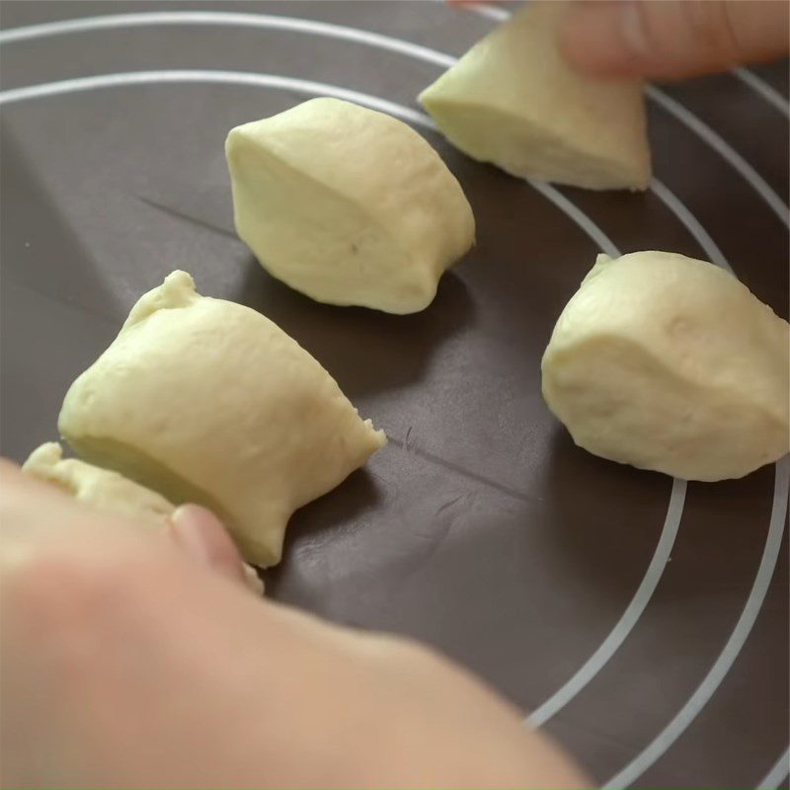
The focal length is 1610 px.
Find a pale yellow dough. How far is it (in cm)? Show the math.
Pixel: (215, 414)
Endpoints: (100, 357), (346, 476)
Apparent size = √((346 - 100)² + (476 - 357)²) = 273 px
Real size ≈ 5.3 cm
Distance = focal length · real size / apparent size = 1610 · 5.3 / 273 = 31.3 cm
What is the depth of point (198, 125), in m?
0.40
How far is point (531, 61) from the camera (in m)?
0.38
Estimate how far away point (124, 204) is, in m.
0.38
